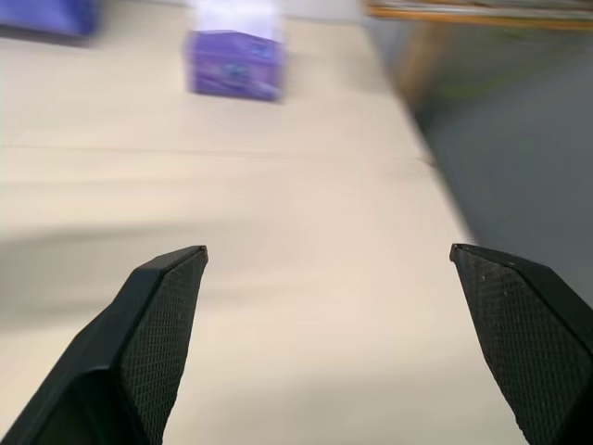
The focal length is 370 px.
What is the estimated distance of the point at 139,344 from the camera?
63 millimetres

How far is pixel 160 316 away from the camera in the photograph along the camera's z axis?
7.2 cm

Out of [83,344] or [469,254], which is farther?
[469,254]

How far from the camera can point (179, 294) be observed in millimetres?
82

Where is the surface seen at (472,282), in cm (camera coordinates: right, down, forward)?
(4.6, 1.5, 9.3)

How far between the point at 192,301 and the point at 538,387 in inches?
3.01

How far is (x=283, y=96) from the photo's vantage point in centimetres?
50.7

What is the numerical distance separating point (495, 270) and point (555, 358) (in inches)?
0.91

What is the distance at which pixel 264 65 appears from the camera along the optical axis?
456 mm

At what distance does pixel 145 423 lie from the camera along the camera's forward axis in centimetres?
6.4

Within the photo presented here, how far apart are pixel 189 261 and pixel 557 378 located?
0.078 m

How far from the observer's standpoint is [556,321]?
64 mm

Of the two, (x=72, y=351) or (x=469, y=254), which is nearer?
(x=72, y=351)

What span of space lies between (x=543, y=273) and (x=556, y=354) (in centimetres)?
1.8

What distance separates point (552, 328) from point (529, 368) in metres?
0.011

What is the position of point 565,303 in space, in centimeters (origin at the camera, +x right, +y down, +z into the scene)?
(5.0, 1.4, 6.6)

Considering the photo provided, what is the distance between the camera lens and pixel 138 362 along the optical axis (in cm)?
6.3

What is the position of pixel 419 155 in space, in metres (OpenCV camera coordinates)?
(0.168, -0.092, 0.485)

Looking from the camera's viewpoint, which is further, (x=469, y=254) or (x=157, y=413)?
(x=469, y=254)

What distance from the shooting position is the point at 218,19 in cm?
46.5
